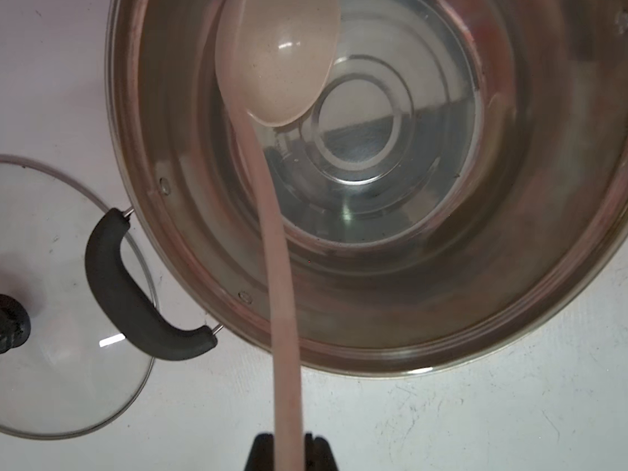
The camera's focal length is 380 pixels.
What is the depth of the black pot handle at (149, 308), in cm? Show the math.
Real size ~ 7.9 cm
Endpoints: (94, 228), (184, 359)
Size in pixels = sqrt((184 - 94)**2 + (359 - 228)**2) = 159 px
Distance = focal length * real size / size in pixels = 380 * 7.9 / 159 = 18.9 cm
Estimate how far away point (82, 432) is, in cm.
36.5
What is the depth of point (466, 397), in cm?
34.3
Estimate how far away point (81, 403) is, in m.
0.36
